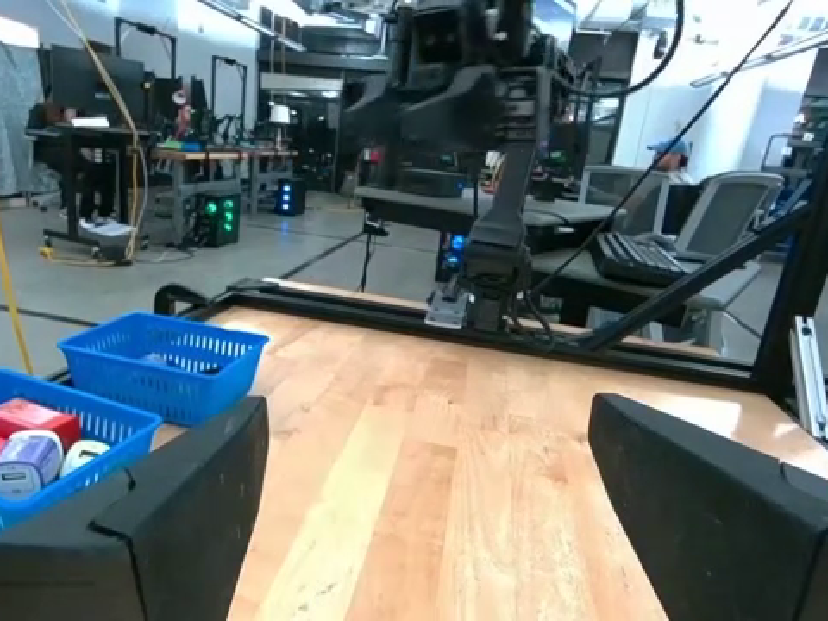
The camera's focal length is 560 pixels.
Tell me the distance from the camera to the red block seen at 19,414.
(a) 36.9 centimeters
(b) 18.4 centimeters
Answer:
a
What's the sideways correction so the jaws line up with the red block seen at 19,414?
(a) left by 24.8 centimeters
(b) right by 24.8 centimeters
Answer:
a
